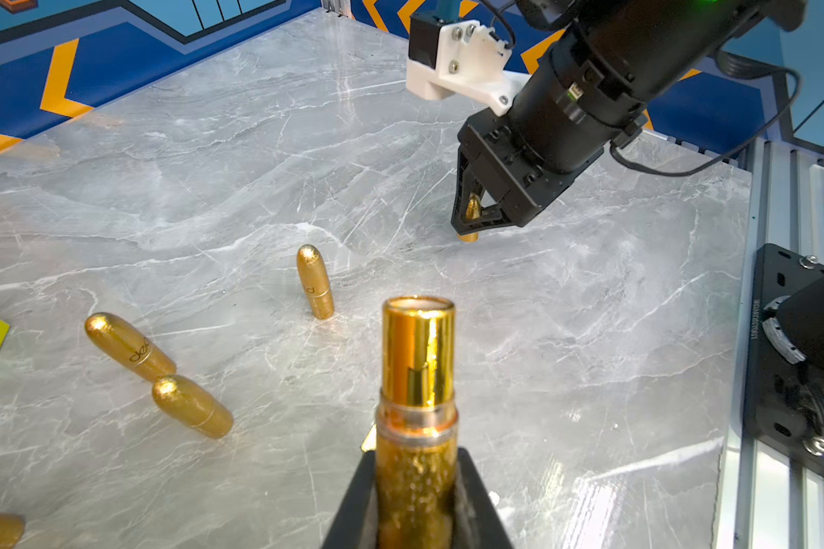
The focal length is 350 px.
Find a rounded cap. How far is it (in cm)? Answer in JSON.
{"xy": [419, 319], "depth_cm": 6.6}
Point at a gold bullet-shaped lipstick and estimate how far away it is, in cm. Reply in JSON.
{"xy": [183, 399], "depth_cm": 18.3}
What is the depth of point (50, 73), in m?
0.414
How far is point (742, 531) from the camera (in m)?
0.217
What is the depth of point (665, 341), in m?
0.286
